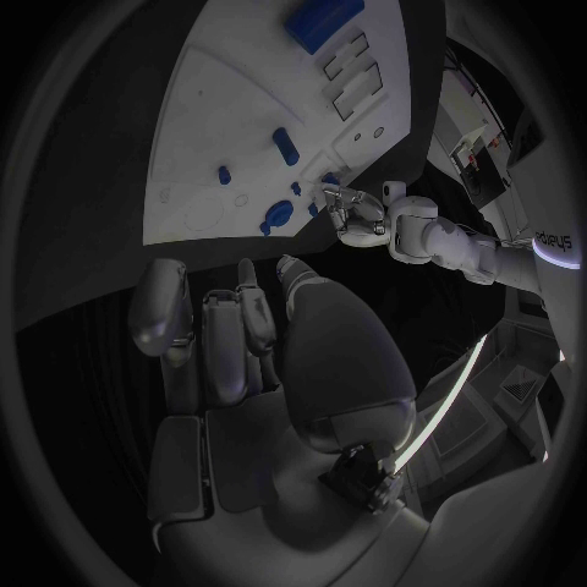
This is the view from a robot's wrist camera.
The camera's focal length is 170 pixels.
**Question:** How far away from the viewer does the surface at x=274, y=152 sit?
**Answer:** 17.3 cm

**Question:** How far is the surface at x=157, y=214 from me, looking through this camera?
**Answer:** 16.4 cm

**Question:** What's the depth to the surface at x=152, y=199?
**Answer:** 14.3 cm

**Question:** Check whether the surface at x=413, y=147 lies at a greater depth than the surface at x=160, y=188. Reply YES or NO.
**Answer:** YES

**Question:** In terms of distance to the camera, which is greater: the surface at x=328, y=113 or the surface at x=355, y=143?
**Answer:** The surface at x=355, y=143

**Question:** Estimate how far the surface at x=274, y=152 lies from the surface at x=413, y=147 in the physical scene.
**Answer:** 40.7 cm

